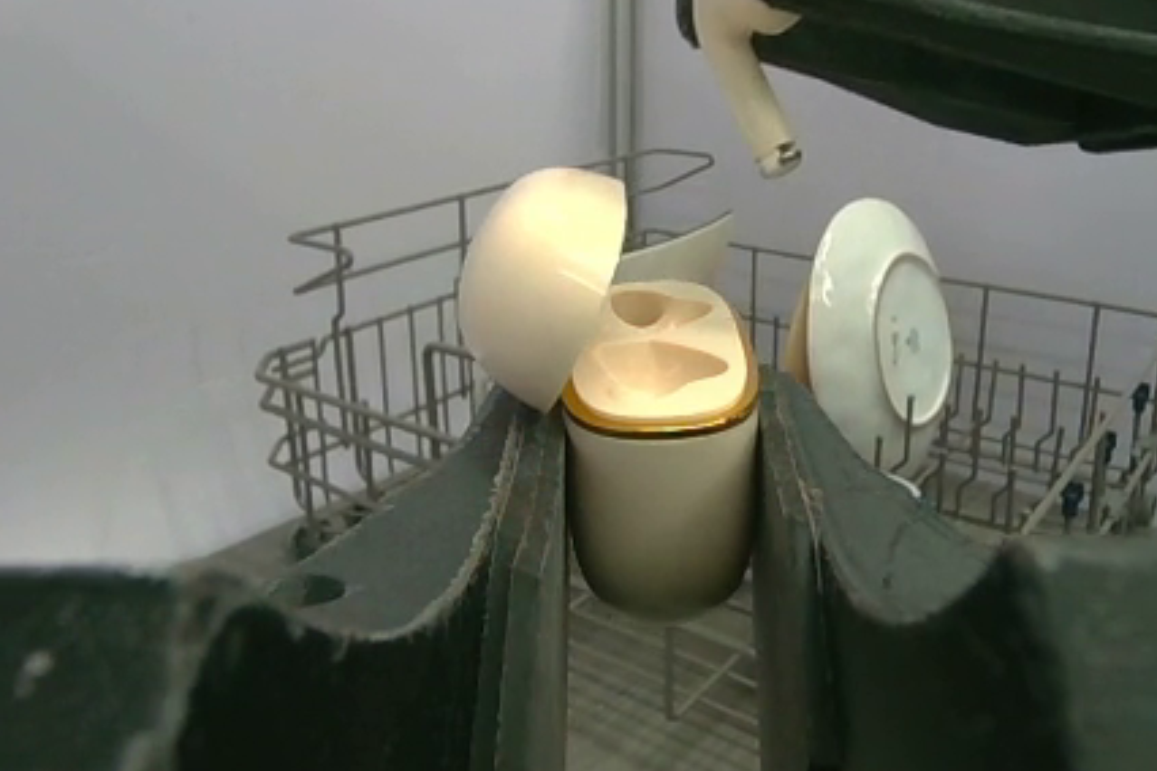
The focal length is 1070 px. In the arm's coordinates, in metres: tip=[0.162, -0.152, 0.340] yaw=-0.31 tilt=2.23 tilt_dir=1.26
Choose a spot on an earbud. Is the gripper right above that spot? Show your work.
Earbud: at (731, 14)
Where the gripper would land: (665, 388)
Offset right in the picture ≈ 0.009 m
Offset up in the picture ≈ -0.001 m
Picture right, in the arm's axes = (cos(yaw), sin(yaw)) = (cos(-0.31), sin(-0.31)) = (0.952, -0.305)
Picture up, in the arm's axes = (-sin(yaw), cos(yaw)) = (0.305, 0.952)
Move = offset right × picture right + offset up × picture up = 0.009 × (0.952, -0.305) + (-0.001) × (0.305, 0.952) = (0.008, -0.004) m
Goal = tip + move = (0.162, -0.152) + (0.008, -0.004) = (0.170, -0.156) m
Length of the move = √(0.008² + (-0.004)²) = 0.009 m
Lined up (within 0.02 m)? 0.009 < 0.02, so yes
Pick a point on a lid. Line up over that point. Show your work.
Lid: at (544, 251)
Where the gripper would land: (665, 388)
Offset right in the picture ≈ -0.012 m
Offset up in the picture ≈ -0.035 m (measured in the arm's xy plane; from this camera angle, the point appears above the landing spot)
Picture right, in the arm's axes = (cos(yaw), sin(yaw)) = (cos(-0.31), sin(-0.31)) = (0.952, -0.305)
Picture up, in the arm's axes = (-sin(yaw), cos(yaw)) = (0.305, 0.952)
Move = offset right × picture right + offset up × picture up = -0.012 × (0.952, -0.305) + (-0.035) × (0.305, 0.952) = (-0.022, -0.030) m
Goal = tip + move = (0.162, -0.152) + (-0.022, -0.030) = (0.140, -0.182) m
Length of the move = √((-0.022)² + (-0.030)²) = 0.037 m
Already lined up (within 0.02 m)? 0.037 ≥ 0.02, so no
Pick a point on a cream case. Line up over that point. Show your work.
Cream case: at (647, 367)
Where the gripper would land: (665, 388)
Offset right in the picture ≈ -0.002 m
Offset up in the picture ≈ -0.028 m
Picture right, in the arm's axes = (cos(yaw), sin(yaw)) = (cos(-0.31), sin(-0.31)) = (0.952, -0.305)
Picture up, in the arm's axes = (-sin(yaw), cos(yaw)) = (0.305, 0.952)
Move = offset right × picture right + offset up × picture up = -0.002 × (0.952, -0.305) + (-0.028) × (0.305, 0.952) = (-0.010, -0.026) m
Goal = tip + move = (0.162, -0.152) + (-0.010, -0.026) = (0.152, -0.178) m
Length of the move = √((-0.010)² + (-0.026)²) = 0.028 m
Already lined up (within 0.02 m)? 0.028 ≥ 0.02, so no
